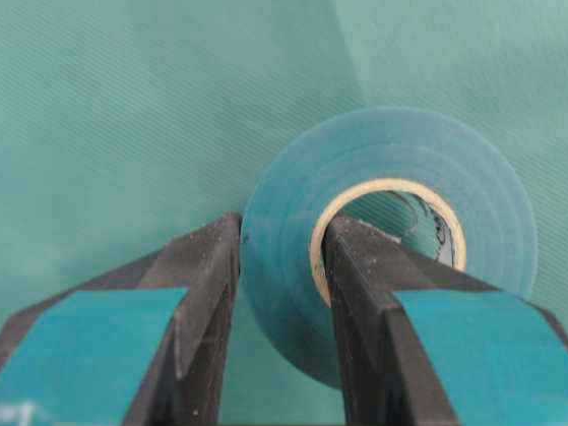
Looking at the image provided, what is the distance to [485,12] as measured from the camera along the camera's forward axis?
0.647ft

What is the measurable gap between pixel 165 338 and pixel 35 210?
0.441 feet

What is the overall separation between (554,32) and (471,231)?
0.089 m

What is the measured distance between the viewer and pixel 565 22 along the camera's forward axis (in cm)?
19.5

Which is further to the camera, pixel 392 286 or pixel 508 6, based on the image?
pixel 508 6

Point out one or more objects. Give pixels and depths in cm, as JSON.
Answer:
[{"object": "teal tape roll", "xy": [393, 165], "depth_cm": 14.0}]

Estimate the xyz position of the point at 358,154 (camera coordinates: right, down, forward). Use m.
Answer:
(0.016, -0.013, 0.141)

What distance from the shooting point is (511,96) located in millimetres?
196

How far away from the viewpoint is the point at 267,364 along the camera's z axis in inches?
7.93

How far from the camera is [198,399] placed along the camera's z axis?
0.124 m

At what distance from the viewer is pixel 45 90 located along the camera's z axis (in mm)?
209

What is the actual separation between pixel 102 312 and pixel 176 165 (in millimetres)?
114

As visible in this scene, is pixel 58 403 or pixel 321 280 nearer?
pixel 58 403

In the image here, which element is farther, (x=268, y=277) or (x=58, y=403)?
(x=268, y=277)

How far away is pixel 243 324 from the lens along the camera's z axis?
0.202 meters

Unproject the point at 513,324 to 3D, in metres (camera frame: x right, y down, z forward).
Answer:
(0.032, 0.016, 0.091)

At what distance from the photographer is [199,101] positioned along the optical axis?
20.4cm

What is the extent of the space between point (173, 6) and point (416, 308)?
14.5cm
